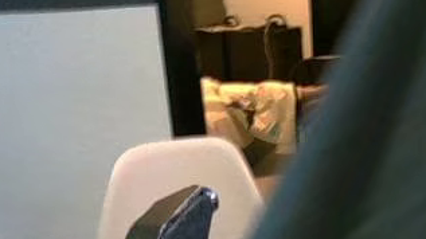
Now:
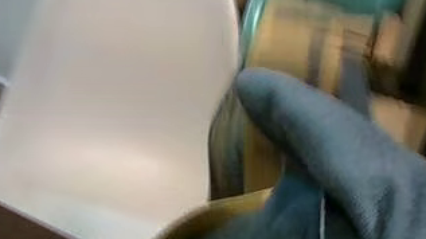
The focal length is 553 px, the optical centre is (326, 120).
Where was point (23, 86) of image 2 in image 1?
out of view
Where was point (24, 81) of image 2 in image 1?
out of view
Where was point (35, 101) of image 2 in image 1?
out of view
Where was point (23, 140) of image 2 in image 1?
out of view
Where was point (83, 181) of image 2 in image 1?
out of view
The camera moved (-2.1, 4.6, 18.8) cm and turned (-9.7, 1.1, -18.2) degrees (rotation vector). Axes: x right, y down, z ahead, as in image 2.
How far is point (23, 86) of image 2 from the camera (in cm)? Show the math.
Match in image 1: out of view, so can't triangulate
Depth ≈ 82.7 cm
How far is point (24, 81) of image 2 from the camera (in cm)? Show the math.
Match in image 1: out of view, so can't triangulate
Depth ≈ 82.7 cm
